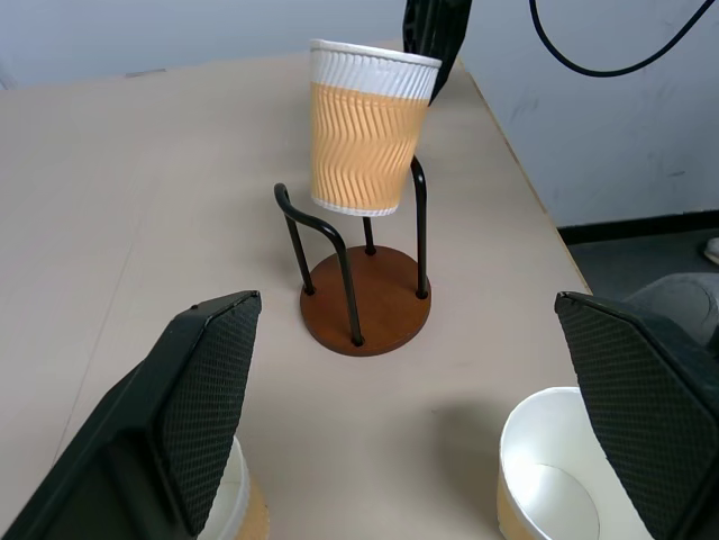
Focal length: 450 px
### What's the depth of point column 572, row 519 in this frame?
Estimated at 22.5 cm.

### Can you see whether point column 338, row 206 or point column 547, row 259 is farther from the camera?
Farther: point column 547, row 259

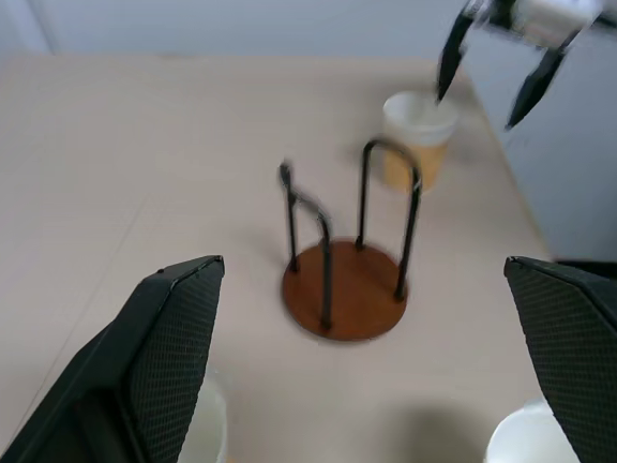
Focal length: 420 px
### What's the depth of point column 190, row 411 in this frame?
Estimated at 8.0 cm.

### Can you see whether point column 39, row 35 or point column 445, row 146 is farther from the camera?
Farther: point column 39, row 35

